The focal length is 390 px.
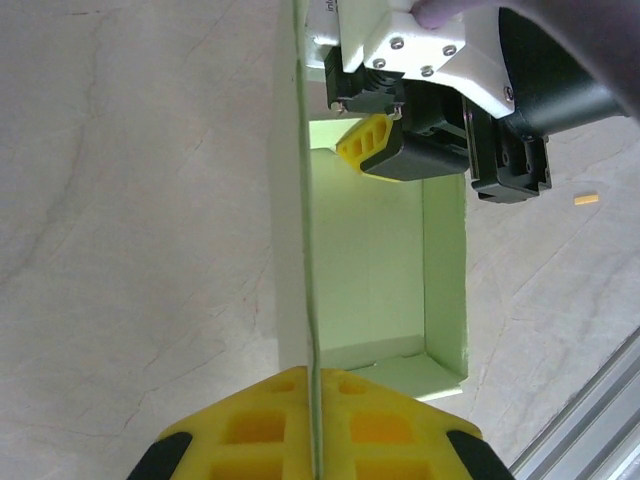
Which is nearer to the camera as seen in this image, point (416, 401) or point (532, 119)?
point (416, 401)

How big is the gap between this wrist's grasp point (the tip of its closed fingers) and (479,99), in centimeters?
11.0

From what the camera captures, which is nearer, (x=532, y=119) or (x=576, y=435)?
(x=532, y=119)

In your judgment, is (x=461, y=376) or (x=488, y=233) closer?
(x=461, y=376)

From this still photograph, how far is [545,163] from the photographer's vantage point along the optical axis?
6.58 inches

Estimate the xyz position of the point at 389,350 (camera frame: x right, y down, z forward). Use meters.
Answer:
(0.046, 0.067, 0.241)

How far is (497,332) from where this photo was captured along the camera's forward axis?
29.3 centimetres

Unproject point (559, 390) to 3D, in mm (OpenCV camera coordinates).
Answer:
(189, 115, 299)

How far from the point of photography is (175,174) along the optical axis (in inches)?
10.50

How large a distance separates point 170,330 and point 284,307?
0.260 ft

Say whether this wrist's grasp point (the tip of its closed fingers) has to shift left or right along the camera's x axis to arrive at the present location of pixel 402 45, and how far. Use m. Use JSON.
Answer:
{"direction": "right", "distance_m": 0.023}

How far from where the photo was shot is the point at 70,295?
0.26 m

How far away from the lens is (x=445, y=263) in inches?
9.14

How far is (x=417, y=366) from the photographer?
0.783 ft

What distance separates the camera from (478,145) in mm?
142

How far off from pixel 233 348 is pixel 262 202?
103 mm

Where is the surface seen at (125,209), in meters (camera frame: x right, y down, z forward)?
(-0.127, -0.021, 0.263)

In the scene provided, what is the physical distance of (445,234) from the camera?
0.23 m

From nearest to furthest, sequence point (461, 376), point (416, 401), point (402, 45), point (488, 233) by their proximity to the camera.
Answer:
point (416, 401), point (402, 45), point (461, 376), point (488, 233)

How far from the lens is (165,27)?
0.27 metres

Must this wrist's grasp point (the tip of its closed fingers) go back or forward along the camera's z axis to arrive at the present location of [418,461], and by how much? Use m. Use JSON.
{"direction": "back", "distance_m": 0.035}

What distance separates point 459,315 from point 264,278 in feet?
0.42

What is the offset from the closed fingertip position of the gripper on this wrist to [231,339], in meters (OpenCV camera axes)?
(-0.058, 0.033, 0.179)

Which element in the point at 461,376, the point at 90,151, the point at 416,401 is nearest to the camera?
the point at 416,401

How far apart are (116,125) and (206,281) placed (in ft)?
0.40

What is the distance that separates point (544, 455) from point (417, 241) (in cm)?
21.0

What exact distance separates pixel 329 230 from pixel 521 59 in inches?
5.03
